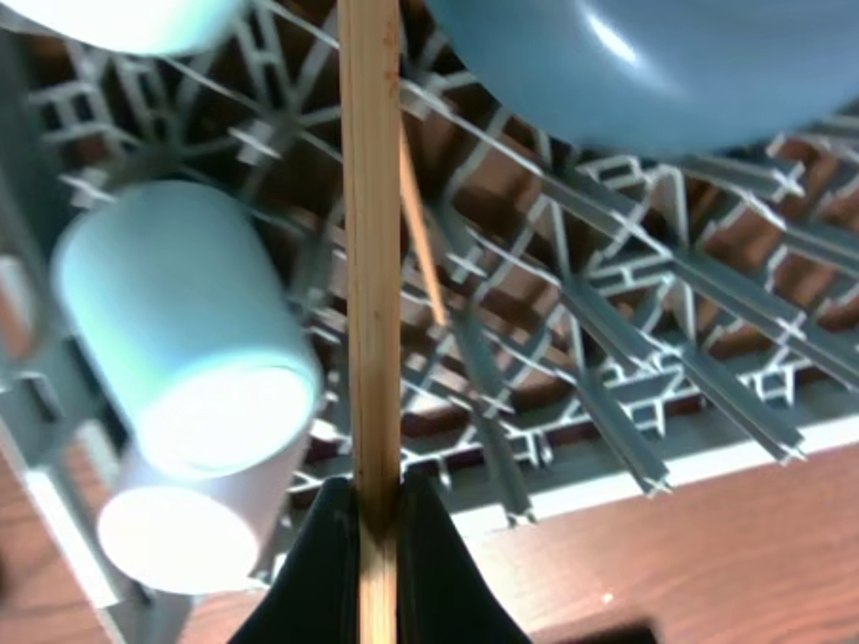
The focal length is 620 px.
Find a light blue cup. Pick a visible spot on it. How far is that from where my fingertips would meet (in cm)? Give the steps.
Where the fingertips would meet: at (385, 525), depth: about 9.5 cm
Light blue cup: at (188, 330), depth: about 17.6 cm
Forward = object depth - fingertip depth = 17.6 - 9.5 = 8.1 cm
Right of the fingertips: about -5.7 cm
Down from the fingertips: about -2.6 cm
Total distance = sqrt(forward^2 + right^2 + down^2) = sqrt(8.1^2 + (-5.7)^2 + (-2.6)^2) = 10.2 cm
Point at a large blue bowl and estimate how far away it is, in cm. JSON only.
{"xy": [660, 59], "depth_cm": 16.9}
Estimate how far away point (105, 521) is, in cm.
21.3
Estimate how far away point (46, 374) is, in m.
0.221
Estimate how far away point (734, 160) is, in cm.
21.5
